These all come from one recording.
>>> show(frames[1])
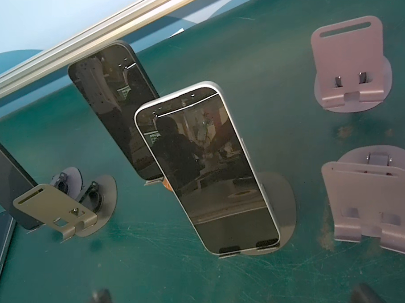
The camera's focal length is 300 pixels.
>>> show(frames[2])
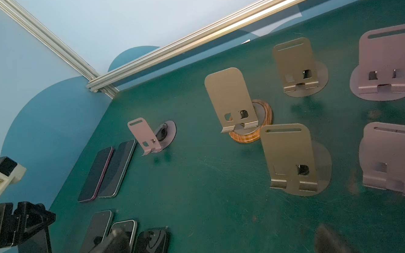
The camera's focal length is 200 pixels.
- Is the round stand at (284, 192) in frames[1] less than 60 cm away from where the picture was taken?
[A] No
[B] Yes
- B
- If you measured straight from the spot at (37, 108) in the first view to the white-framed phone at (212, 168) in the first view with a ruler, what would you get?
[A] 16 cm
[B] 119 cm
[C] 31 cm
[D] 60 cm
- D
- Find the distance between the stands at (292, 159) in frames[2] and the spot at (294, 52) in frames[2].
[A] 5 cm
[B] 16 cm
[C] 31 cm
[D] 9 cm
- B
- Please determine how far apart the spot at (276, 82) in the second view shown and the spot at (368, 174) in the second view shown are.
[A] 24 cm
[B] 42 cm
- A
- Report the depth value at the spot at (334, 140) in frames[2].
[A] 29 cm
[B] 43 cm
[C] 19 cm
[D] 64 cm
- A
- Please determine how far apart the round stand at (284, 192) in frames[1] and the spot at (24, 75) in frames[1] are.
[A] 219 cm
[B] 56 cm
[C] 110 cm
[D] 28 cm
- B
